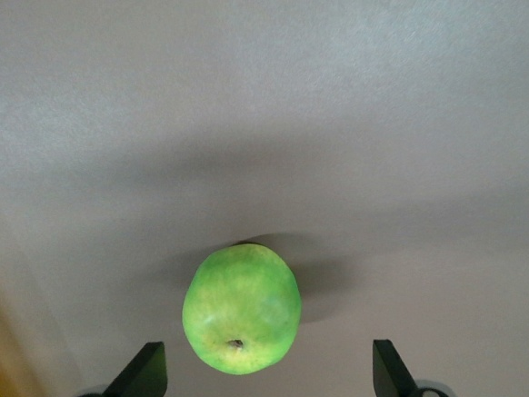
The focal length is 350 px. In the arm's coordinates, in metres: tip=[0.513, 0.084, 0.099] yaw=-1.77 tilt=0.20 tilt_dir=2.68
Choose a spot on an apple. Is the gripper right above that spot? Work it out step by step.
Apple: pixel (241, 310)
Going straight down, the gripper lands at: (278, 291)
Error right in the image ≈ -0.020 m
Error up in the image ≈ -0.005 m
Image right, in the arm's axes = (cos(yaw), sin(yaw)) = (cos(-1.77), sin(-1.77)) = (-0.198, -0.980)
Image up, in the arm's axes = (-sin(yaw), cos(yaw)) = (0.980, -0.198)
Move = error right × image right + error up × image up = -0.020 × (-0.198, -0.980) + (-0.005) × (0.980, -0.198) = (-0.001, 0.021) m
Goal = tip + move = (0.513, 0.084) + (-0.001, 0.021) = (0.512, 0.105) m
Distance to move = √((-0.001)² + 0.021²) = 0.021 m
Lined up (within 0.02 m)? 0.021 ≥ 0.02, so no
